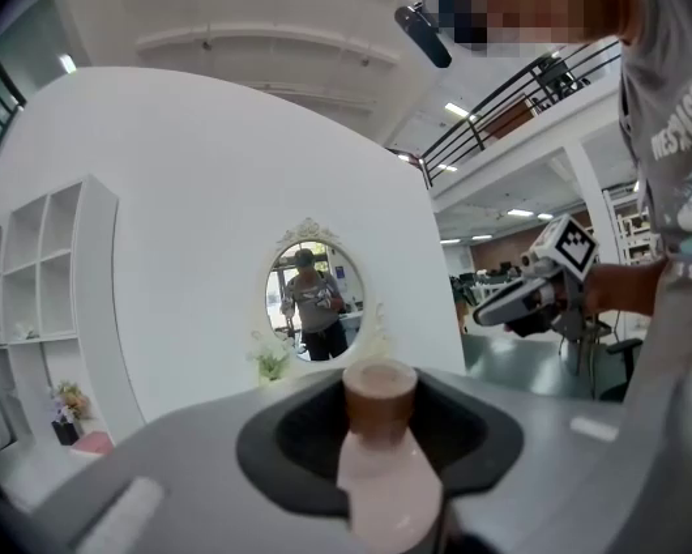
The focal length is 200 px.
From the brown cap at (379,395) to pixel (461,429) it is 4.1 centimetres.
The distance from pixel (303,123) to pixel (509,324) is 118.0 centimetres.
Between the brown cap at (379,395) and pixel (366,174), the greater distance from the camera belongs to pixel (366,174).
